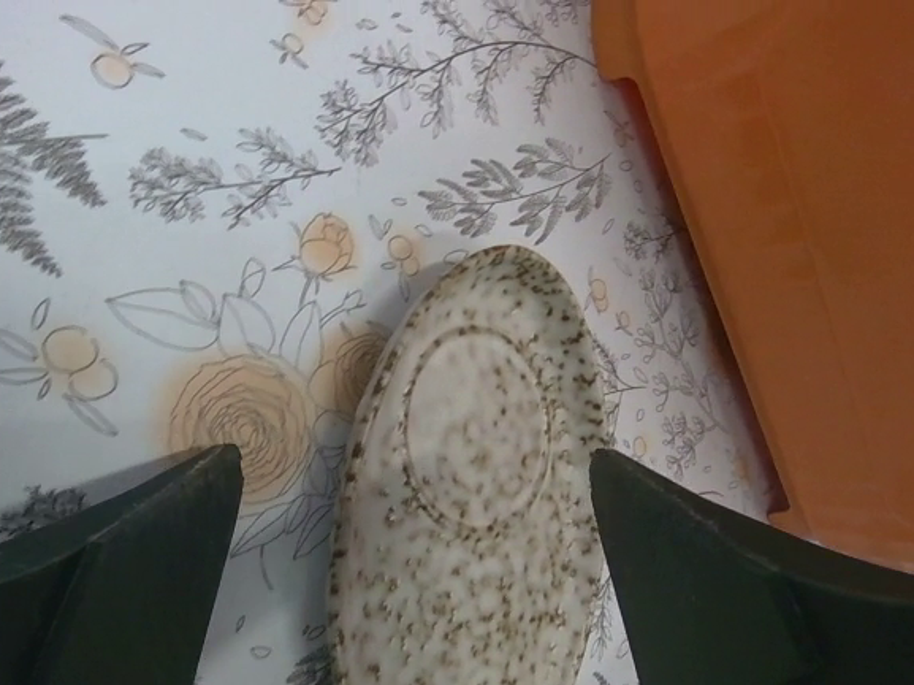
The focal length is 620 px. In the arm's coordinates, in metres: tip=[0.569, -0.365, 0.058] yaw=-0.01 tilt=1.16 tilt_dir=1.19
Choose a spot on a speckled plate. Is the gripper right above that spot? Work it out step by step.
Speckled plate: at (466, 571)
Where the gripper would land: (354, 463)
Error right in the image ~ 0.044 m
Error up in the image ~ -0.033 m
Image right, in the arm's axes = (cos(yaw), sin(yaw)) = (cos(-0.01), sin(-0.01)) = (1.000, -0.010)
Image up, in the arm's axes = (-sin(yaw), cos(yaw)) = (0.010, 1.000)
Move = error right * image right + error up * image up = 0.044 * (1.000, -0.010) + (-0.033) * (0.010, 1.000) = (0.044, -0.033) m
Target = tip + move = (0.569, -0.365) + (0.044, -0.033) = (0.613, -0.398) m
Distance to move = sqrt(0.044**2 + (-0.033)**2) = 0.055 m
Lined up (within 0.02 m)? 0.055 >= 0.02, so no
